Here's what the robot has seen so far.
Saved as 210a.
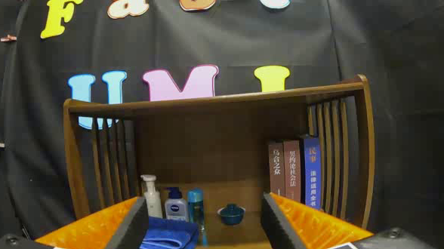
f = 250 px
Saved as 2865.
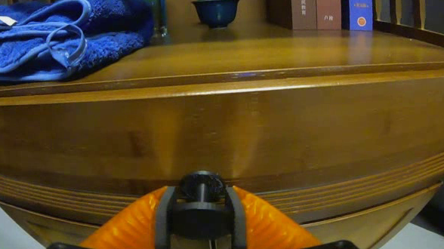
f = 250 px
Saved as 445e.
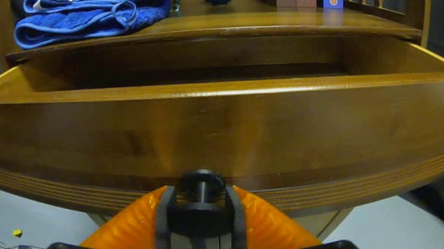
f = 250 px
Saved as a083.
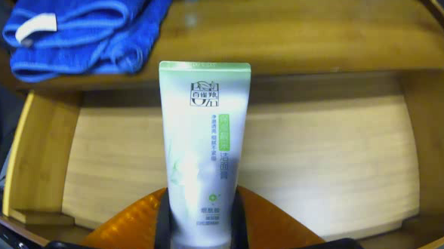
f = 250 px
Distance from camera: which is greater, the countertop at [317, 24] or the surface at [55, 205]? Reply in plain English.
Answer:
The surface at [55, 205] is further away.
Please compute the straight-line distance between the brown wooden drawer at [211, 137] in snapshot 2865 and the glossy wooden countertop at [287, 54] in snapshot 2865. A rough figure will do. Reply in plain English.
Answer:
Approximately 88 millimetres.
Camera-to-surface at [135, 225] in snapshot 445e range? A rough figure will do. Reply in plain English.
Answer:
The surface at [135, 225] in snapshot 445e sits about 99 millimetres away.
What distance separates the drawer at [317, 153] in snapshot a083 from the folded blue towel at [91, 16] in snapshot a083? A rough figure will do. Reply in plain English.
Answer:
Approximately 296 millimetres.
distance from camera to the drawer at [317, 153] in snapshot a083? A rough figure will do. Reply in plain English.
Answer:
Around 280 millimetres.
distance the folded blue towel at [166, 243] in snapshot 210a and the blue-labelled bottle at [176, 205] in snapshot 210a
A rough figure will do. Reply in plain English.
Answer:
The distance is about 191 millimetres.
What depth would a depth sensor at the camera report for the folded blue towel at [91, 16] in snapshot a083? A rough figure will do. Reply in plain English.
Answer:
186 millimetres, roughly.
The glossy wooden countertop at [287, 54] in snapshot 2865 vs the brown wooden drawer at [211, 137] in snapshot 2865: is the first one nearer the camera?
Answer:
No
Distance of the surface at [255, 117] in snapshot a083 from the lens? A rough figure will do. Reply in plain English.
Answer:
It's 301 millimetres away.
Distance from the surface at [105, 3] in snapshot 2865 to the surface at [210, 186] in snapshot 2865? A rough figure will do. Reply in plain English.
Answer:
Straight line: 175 millimetres.
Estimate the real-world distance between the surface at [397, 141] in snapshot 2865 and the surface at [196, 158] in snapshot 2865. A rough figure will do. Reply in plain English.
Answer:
My estimate is 134 millimetres.
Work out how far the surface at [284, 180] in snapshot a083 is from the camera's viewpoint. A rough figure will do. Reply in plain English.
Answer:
Somewhere near 275 millimetres.
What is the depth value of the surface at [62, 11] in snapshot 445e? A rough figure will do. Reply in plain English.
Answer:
The depth is 209 millimetres.
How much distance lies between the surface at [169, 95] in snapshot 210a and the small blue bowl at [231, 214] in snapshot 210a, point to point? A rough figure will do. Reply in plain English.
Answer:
Close to 681 millimetres.
